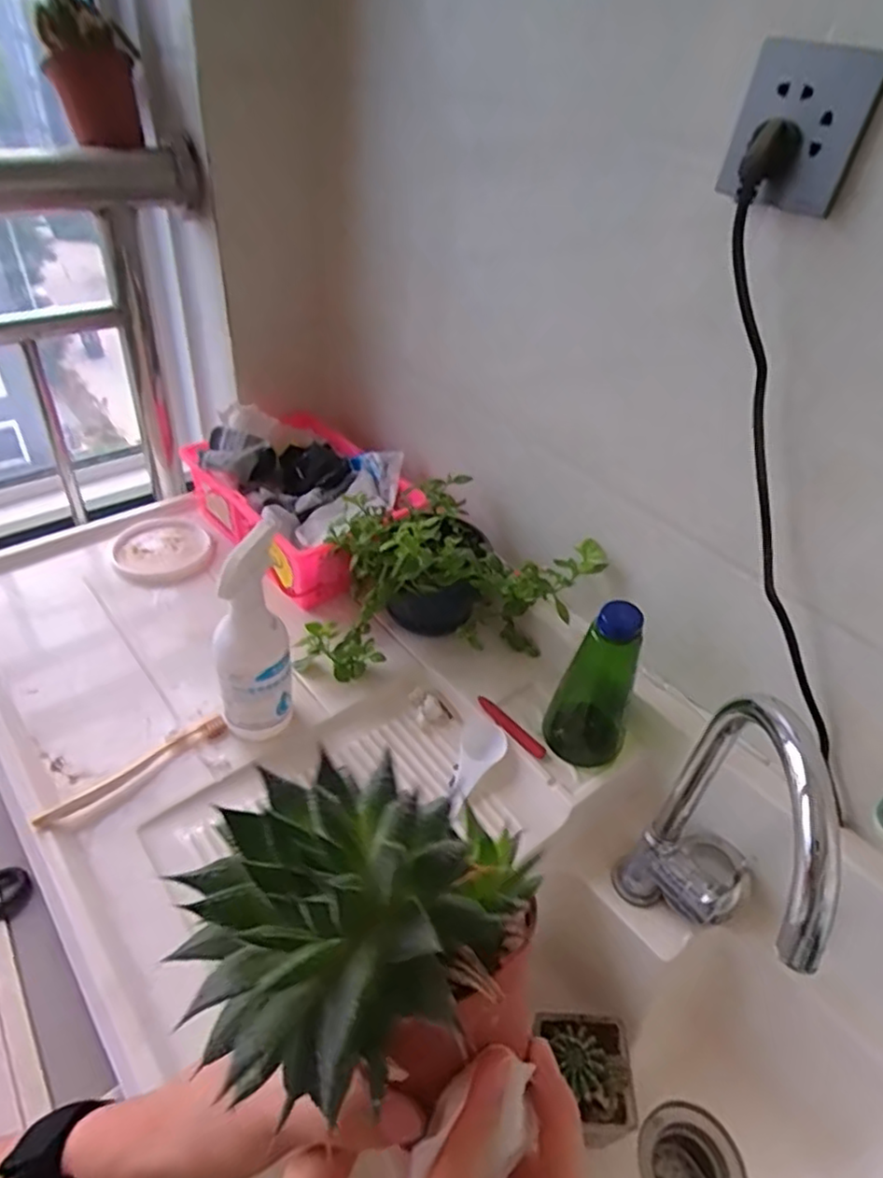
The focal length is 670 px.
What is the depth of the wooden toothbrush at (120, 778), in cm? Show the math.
Opposite edges: (32, 823), (225, 720)
True size across the view ≈ 21.6 cm
Apparent size = √((225 - 32)² + (823 - 720)²) = 219 px
Depth = focal length · true size / apparent size = 670 · 21.6 / 219 = 66.1 cm
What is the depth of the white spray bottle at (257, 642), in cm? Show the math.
Opposite edges: (243, 538), (266, 740)
True size across the view ≈ 19.8 cm
Apparent size = √((266 - 243)² + (740 - 538)²) = 203 px
Depth = focal length · true size / apparent size = 670 · 19.8 / 203 = 65.3 cm
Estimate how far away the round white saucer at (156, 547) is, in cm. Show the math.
Opposite edges: (112, 561), (213, 541)
True size across the view ≈ 14.2 cm
Apparent size = √((213 - 112)² + (561 - 541)²) = 103 px
Depth = focal length · true size / apparent size = 670 · 14.2 / 103 = 92.4 cm
